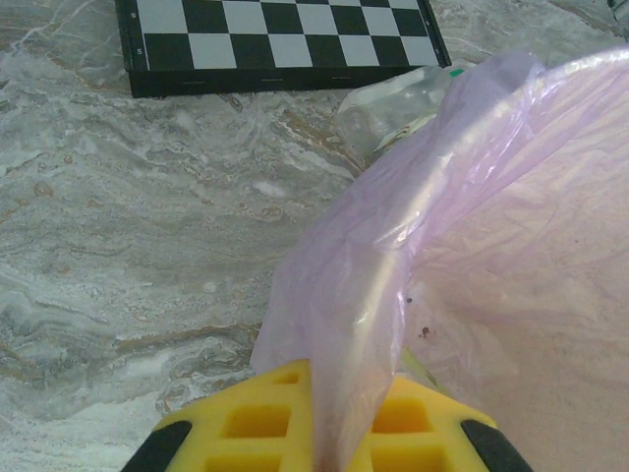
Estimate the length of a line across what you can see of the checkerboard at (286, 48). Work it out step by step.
Actual size ≈ 35.4 cm
Opposite edges: (123, 48), (444, 48)
Size in pixels = 444 − 123 = 321 px
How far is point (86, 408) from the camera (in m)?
0.303
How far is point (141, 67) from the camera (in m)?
0.346
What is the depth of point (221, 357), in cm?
34.1
